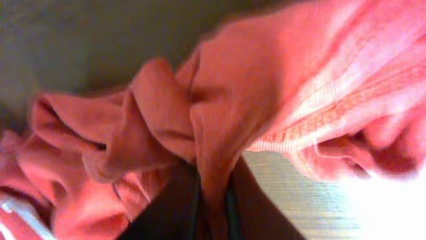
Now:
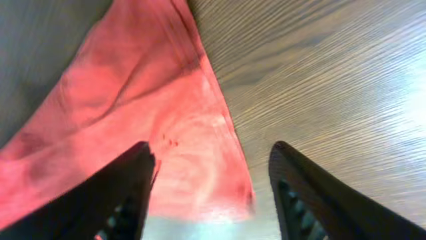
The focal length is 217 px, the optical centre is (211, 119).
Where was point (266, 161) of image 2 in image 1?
out of view
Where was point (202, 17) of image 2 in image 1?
out of view
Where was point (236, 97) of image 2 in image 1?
out of view
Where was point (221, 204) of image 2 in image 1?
out of view
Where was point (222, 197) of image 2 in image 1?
out of view
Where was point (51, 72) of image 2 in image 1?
[135, 27]
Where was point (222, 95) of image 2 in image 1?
out of view
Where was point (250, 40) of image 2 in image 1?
out of view
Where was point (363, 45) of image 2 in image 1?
out of view
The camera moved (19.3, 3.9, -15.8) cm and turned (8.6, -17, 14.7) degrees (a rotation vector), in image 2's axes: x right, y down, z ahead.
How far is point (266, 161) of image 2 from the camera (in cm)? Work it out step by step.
Match in image 1: out of view, so can't triangulate
Depth ≈ 21.0 cm
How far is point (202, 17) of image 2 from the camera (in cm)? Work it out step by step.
Match in image 1: out of view, so can't triangulate
Depth ≈ 17.5 cm
